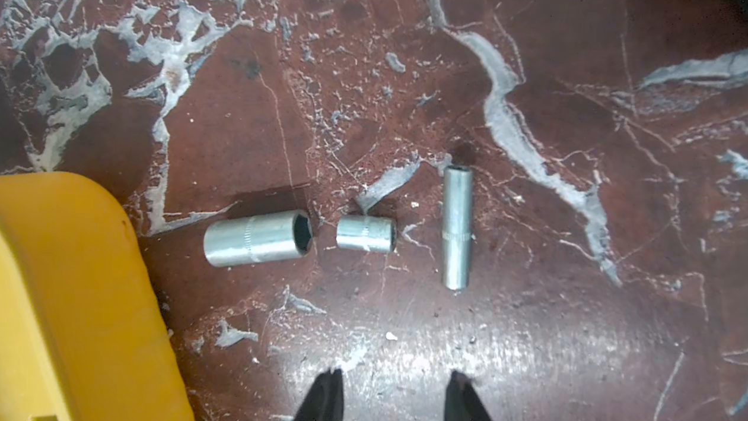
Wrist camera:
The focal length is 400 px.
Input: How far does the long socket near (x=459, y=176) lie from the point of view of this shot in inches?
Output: 6.3 inches or so.
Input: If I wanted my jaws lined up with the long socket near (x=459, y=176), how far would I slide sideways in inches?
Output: Looks like 1.1 inches to the right.
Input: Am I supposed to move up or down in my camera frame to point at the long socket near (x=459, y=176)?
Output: Go up to aim at the long socket near (x=459, y=176).
